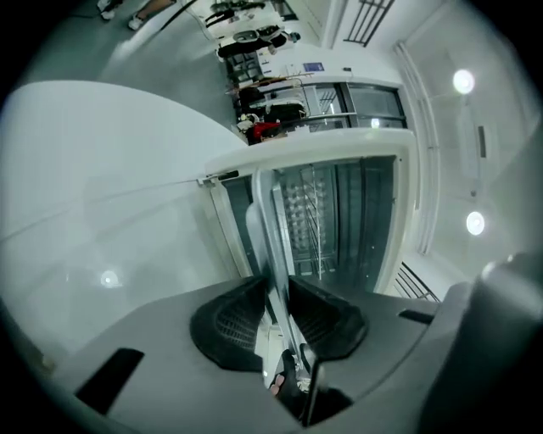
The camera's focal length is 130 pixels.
Query: From this vantage point, how far off is the point at (358, 117)?
[A] 1.3ft
[B] 2.3ft
[C] 7.4ft
[D] 4.2ft
Result: [C] 7.4ft
Query: Any idea how far the point at (358, 117) is from the point at (282, 124)?
[A] 6.1ft
[B] 3.2ft
Result: [A] 6.1ft
Query: From the camera's point of view, is the point at (339, 117) more than 5ft away?
[A] No
[B] Yes
Result: [B] Yes
Query: Which one is closer up, the point at (282, 124) or the point at (287, 114)?
[A] the point at (287, 114)
[B] the point at (282, 124)
Result: [A] the point at (287, 114)
Query: How far does the camera sit from the point at (310, 119)?
[A] 4.8ft
[B] 8.0ft
Result: [B] 8.0ft
